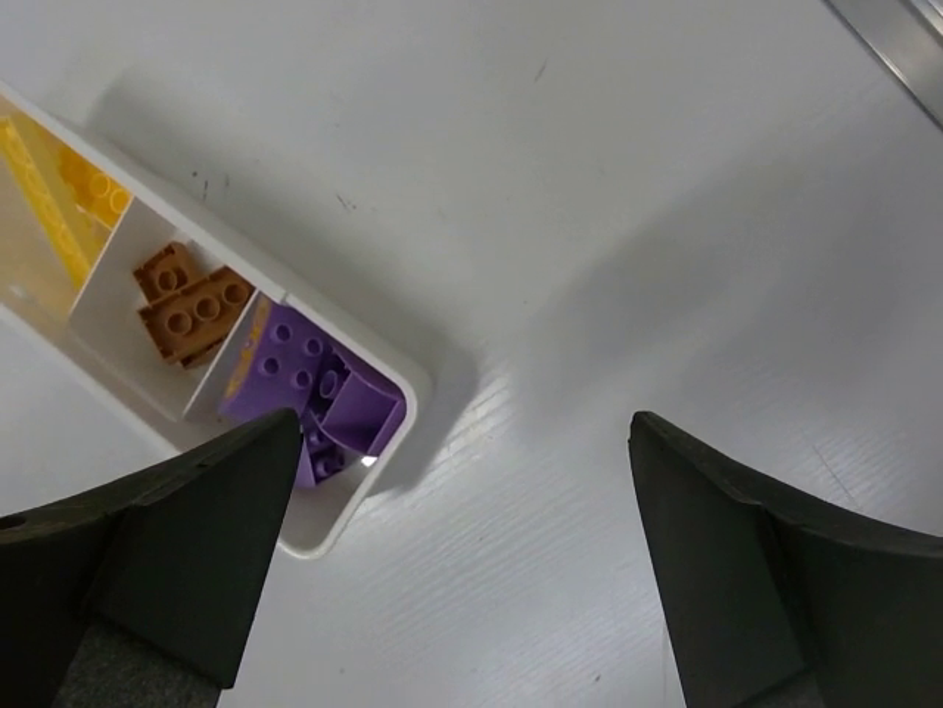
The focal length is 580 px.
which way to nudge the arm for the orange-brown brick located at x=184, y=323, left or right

Left, no doubt.

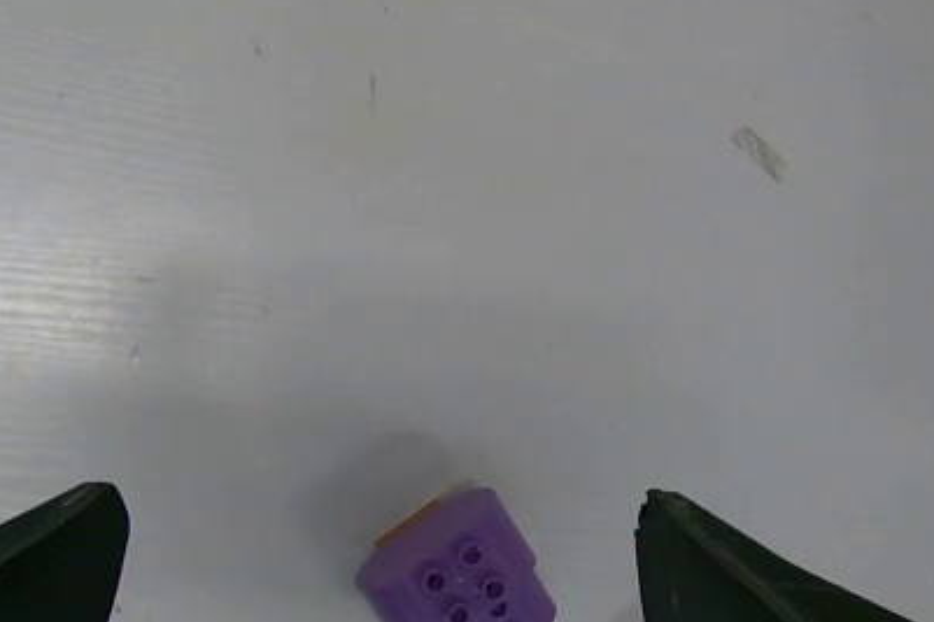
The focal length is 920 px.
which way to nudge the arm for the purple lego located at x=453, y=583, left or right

Right, no doubt.

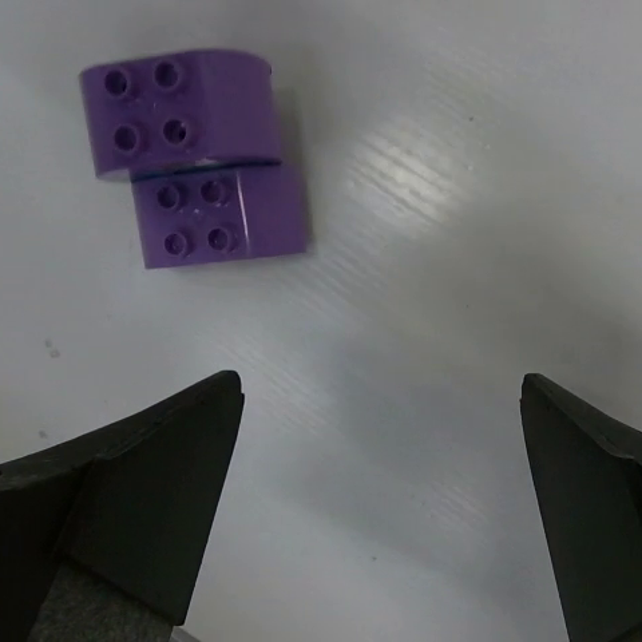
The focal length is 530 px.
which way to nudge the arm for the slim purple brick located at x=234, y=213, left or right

Left, no doubt.

